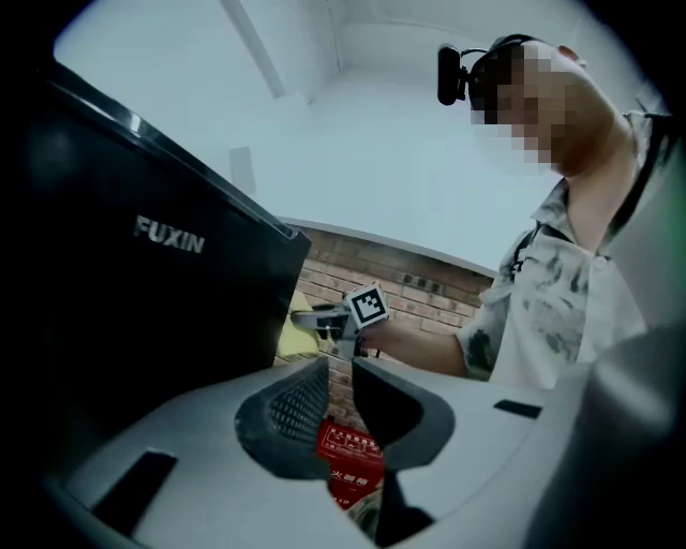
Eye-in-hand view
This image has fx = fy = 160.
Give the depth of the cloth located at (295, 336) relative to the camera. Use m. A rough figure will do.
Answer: About 0.31 metres.
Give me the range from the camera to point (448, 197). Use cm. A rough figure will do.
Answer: Looks like 57 centimetres.
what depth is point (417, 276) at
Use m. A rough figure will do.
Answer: About 0.69 metres.
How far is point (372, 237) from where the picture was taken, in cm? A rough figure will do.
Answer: I'd say 64 centimetres.
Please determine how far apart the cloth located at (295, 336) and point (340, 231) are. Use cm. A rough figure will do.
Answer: 49 centimetres or so.
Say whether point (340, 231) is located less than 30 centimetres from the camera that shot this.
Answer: nope
